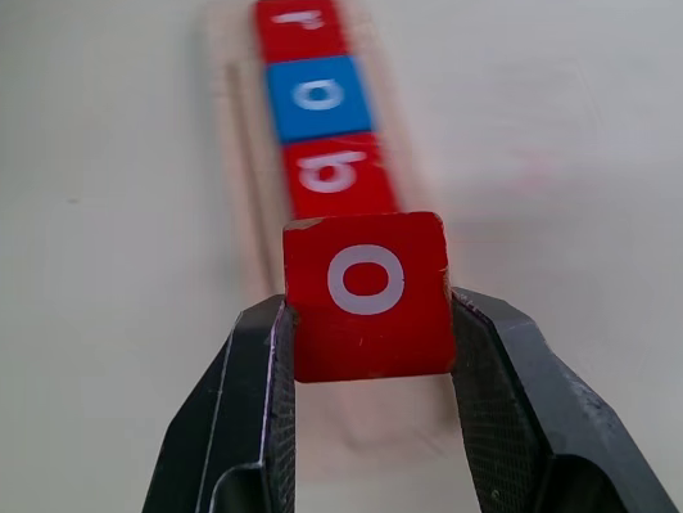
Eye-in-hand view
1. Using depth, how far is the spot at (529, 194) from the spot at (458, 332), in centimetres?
about 9.5 cm
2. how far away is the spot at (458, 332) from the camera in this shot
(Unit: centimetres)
about 9.1 cm
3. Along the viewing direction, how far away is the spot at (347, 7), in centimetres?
about 19.1 cm
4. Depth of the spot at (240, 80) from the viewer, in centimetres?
about 17.4 cm
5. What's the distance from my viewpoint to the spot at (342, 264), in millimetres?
about 97 mm
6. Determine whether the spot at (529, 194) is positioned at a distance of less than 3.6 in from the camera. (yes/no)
no
